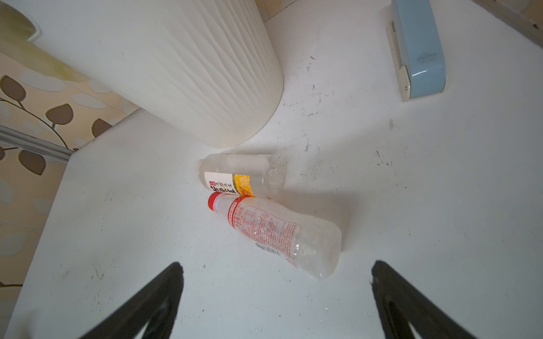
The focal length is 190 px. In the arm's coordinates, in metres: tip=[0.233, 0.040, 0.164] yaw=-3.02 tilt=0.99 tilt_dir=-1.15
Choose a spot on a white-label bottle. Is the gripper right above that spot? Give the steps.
White-label bottle: pixel (302, 238)
Where the gripper would land: (320, 269)
Error right in the picture: about -0.012 m
Error up in the picture: about 0.026 m
Picture right, in the arm's axes = (cos(yaw), sin(yaw)) = (cos(-3.02), sin(-3.02)) = (-0.993, -0.121)
Picture up, in the arm's axes = (-sin(yaw), cos(yaw)) = (0.121, -0.993)
Move = error right * picture right + error up * picture up = -0.012 * (-0.993, -0.121) + 0.026 * (0.121, -0.993) = (0.015, -0.024) m
Goal = tip + move = (0.233, 0.040) + (0.015, -0.024) = (0.248, 0.016) m
Distance to move = sqrt(0.015^2 + (-0.024)^2) = 0.028 m
Lined up (within 0.02 m)? 0.028 >= 0.02, so no
